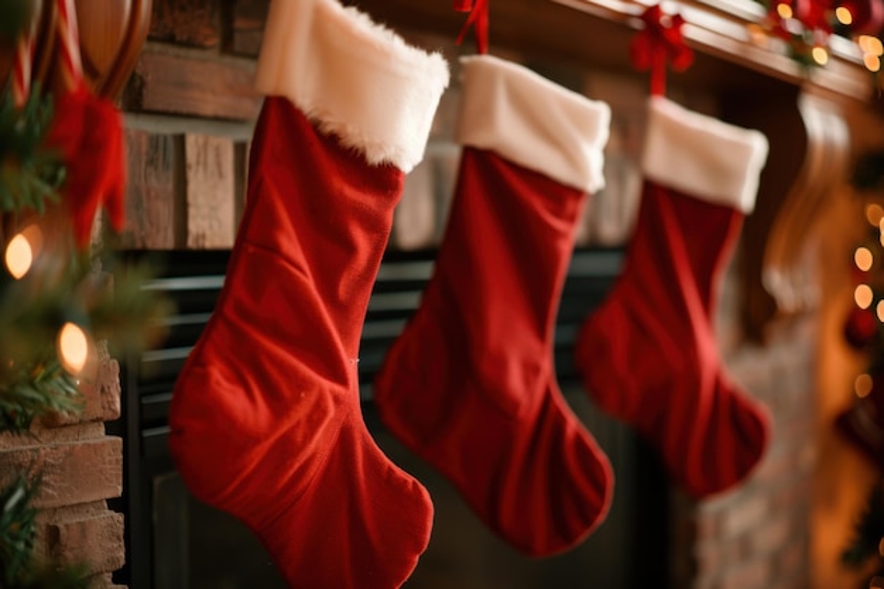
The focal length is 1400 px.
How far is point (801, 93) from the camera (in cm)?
166.6
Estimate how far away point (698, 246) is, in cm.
156.3
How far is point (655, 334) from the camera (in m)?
1.528
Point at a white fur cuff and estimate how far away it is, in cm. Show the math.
Pixel: (533, 122)
Opposite edges: (463, 82), (603, 161)
Size in pixels = √((603 - 463)² + (161 - 82)²) = 161 px
Actual size ≈ 14.8 cm
Depth = focal length × actual size / size in pixels = 1400 × 14.8 / 161 = 128.7 cm
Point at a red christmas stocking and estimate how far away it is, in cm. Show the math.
Pixel: (506, 318)
Opposite edges: (502, 534), (514, 68)
Size in pixels = √((514 - 502)² + (534 - 68)²) = 466 px
Actual size ≈ 43.5 cm
Depth = focal length × actual size / size in pixels = 1400 × 43.5 / 466 = 130.7 cm
